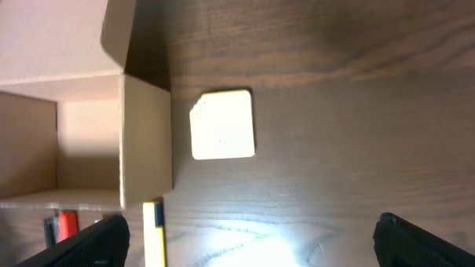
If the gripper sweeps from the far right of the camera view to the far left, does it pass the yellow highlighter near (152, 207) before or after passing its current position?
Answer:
after
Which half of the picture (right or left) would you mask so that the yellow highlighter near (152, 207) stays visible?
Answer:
right
